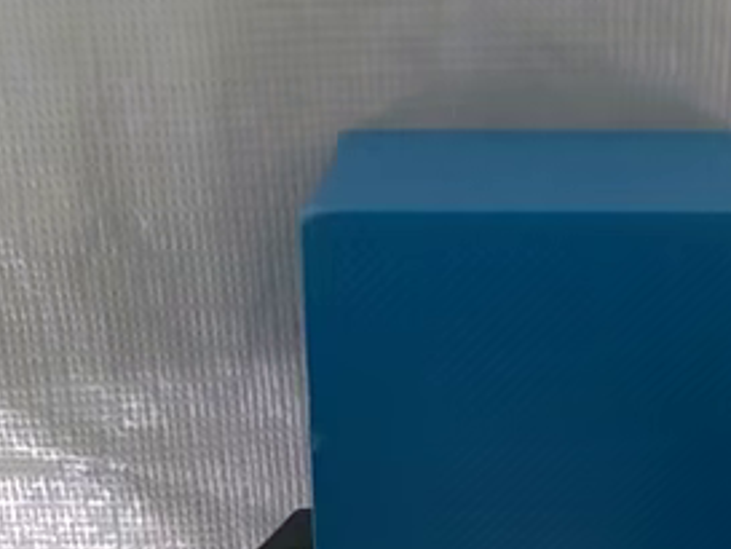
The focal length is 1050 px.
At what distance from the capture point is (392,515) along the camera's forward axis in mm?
72

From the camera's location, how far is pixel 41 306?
4.38 inches

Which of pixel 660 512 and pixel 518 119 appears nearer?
pixel 660 512

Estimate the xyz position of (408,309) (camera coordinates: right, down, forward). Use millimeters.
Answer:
(3, 2, 68)

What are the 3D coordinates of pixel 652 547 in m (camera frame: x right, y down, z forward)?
(0.020, 0.019, 0.072)

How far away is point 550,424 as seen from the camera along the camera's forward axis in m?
0.07

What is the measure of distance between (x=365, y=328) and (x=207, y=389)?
0.158 ft

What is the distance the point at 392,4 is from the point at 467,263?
43mm

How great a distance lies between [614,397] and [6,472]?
0.07 m

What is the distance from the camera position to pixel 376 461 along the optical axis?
2.79 inches

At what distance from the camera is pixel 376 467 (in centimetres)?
7.1

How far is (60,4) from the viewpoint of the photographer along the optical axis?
0.341ft

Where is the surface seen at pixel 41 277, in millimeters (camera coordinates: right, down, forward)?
(-33, 1, 110)

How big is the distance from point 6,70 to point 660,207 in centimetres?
6.7

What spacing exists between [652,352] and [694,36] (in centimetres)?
4.6

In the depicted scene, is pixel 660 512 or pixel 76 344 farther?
pixel 76 344

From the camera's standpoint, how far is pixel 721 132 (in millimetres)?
104

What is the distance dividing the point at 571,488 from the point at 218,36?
5.7 centimetres

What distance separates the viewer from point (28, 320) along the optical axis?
11.2 cm

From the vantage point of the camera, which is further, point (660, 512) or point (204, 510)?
point (204, 510)

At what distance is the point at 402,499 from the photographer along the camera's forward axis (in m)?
0.07
